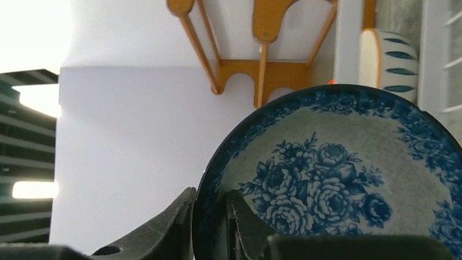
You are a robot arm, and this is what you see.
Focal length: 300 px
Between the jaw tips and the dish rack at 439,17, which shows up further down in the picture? the jaw tips
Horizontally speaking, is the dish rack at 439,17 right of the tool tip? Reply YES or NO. YES
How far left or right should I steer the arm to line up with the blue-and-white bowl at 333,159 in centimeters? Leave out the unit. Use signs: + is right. 5.9
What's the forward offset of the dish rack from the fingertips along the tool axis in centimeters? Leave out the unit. 9.7
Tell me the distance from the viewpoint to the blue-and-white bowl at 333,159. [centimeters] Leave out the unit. 15.0
